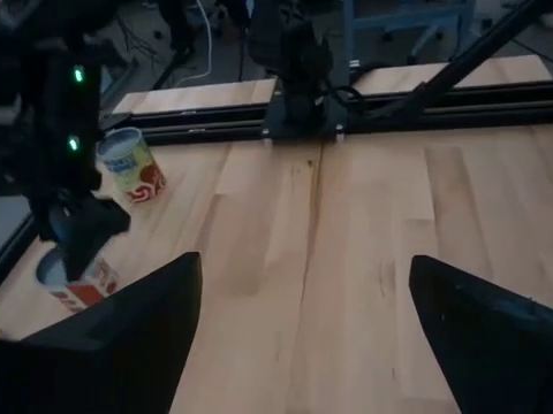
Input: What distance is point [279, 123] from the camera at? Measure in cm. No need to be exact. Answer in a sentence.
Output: The range from the camera to point [279, 123] is 55 centimetres.
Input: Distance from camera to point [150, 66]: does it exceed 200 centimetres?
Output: Yep
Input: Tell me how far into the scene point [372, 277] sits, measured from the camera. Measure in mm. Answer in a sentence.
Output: The distance between the lens and point [372, 277] is 372 millimetres.
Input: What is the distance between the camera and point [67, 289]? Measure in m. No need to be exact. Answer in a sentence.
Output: The distance between the lens and point [67, 289] is 0.38 metres.
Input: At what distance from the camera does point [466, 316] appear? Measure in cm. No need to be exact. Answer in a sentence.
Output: In this image, the depth of point [466, 316] is roughly 8 centimetres.
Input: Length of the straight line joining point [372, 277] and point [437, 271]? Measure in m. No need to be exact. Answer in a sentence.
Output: Going straight from point [372, 277] to point [437, 271] covers 0.29 metres.
